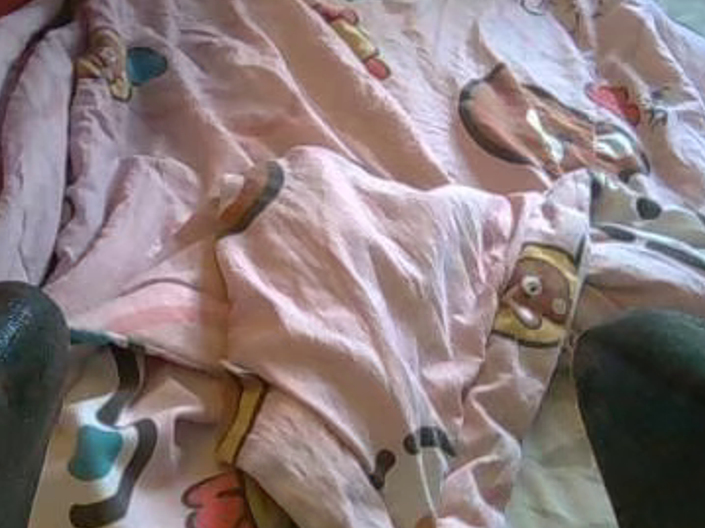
- Which sits closer to the camera, pixel (124, 407) or pixel (344, 8), in this frame?
- Going with pixel (124, 407).
- Pixel (110, 142) to pixel (470, 256), how far? No need to be exact.
- Looks like 10 in.
- how far away is pixel (110, 142) from the camera in this shot
No need to be exact.
- About 21 in from the camera.
- In this image, which is closer: pixel (633, 330) or pixel (470, 256)?
- Pretty sure it's pixel (633, 330).
- Give an estimate of the distance between pixel (344, 8) and pixel (452, 55). No need to be exact.
- approx 5 in
